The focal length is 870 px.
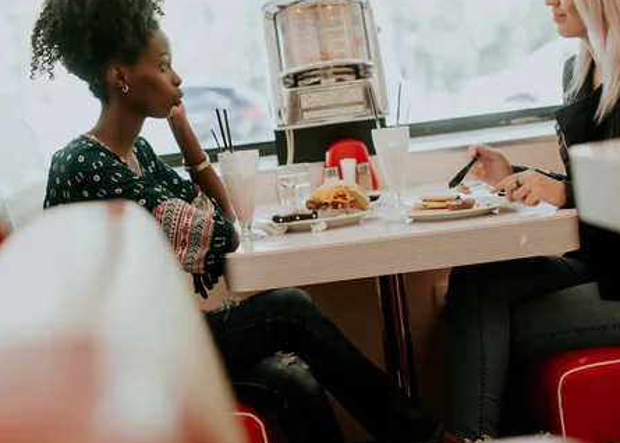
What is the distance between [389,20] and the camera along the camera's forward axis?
2999 mm

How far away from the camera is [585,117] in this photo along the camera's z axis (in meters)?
2.00

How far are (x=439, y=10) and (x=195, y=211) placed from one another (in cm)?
164

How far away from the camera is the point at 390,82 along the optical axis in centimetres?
300

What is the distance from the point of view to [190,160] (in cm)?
227

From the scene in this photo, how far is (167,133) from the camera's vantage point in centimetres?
309

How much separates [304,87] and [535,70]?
1015mm

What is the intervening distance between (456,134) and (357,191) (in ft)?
4.03

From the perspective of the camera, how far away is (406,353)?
214cm

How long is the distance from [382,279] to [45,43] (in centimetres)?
98

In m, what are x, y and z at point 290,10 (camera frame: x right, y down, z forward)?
(-0.06, -0.62, 2.52)

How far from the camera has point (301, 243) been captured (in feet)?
5.23

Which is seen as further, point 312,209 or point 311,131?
point 311,131

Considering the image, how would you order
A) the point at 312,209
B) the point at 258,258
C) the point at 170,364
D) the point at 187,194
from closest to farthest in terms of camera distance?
the point at 170,364 → the point at 258,258 → the point at 312,209 → the point at 187,194

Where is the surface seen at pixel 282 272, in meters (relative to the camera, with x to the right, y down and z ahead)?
(-0.05, 0.09, 1.55)

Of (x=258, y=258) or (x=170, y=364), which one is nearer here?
(x=170, y=364)

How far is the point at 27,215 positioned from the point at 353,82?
101cm

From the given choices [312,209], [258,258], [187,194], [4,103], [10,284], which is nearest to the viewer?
[10,284]

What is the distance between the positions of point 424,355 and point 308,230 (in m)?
1.10

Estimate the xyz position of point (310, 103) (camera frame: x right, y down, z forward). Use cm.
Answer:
(0, -33, 242)

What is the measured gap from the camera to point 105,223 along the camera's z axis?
0.43 m

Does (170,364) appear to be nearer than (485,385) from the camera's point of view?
Yes

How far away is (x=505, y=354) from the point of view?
6.11 feet
